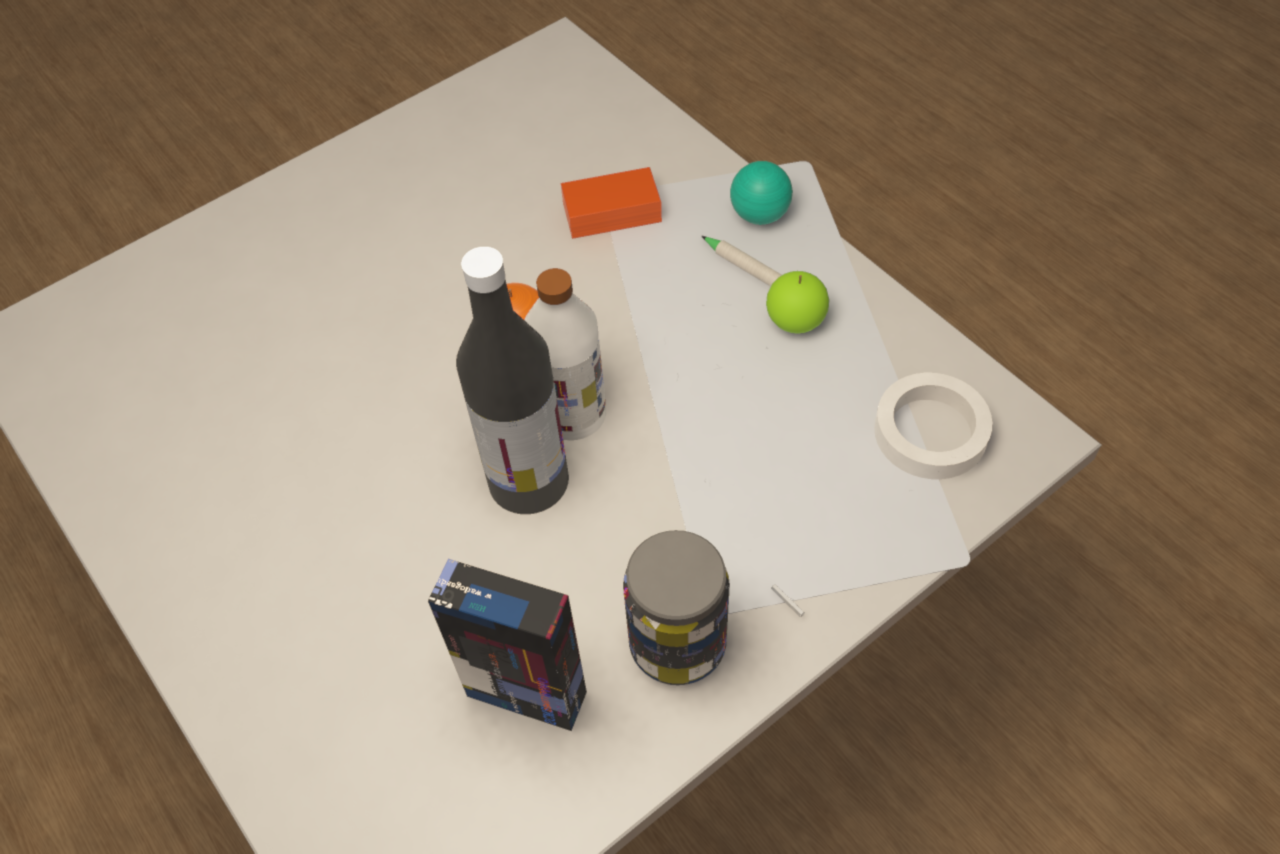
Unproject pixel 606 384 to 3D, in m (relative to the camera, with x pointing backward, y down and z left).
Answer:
(-1.179, -0.042, 0.033)

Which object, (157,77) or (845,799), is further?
(157,77)

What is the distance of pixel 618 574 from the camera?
1060 mm

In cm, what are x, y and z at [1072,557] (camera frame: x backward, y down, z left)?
(-172.3, 18.8, -62.4)

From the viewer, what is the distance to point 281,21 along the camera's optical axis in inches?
98.00

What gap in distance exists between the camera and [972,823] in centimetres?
151.6

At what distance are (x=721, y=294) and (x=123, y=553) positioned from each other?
62.9 centimetres

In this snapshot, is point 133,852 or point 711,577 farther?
point 133,852

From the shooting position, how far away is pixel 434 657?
1022 mm

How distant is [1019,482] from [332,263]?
740mm

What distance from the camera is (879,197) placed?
2.142 meters

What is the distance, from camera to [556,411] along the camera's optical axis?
101.8cm

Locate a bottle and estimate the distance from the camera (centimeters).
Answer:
(571, 353), 103.4 centimeters

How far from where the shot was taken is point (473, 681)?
0.961 m

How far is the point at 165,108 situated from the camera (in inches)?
92.42

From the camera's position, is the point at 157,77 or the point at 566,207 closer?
the point at 566,207

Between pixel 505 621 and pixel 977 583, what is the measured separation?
1.045 metres

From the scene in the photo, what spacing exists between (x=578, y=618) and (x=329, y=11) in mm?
1892
